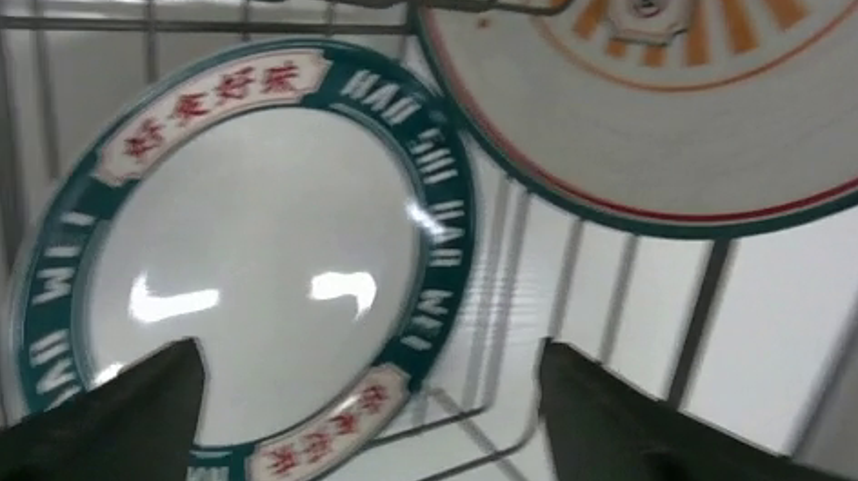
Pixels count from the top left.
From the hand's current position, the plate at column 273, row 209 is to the left.
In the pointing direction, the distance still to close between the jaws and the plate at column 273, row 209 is 11.6 centimetres.
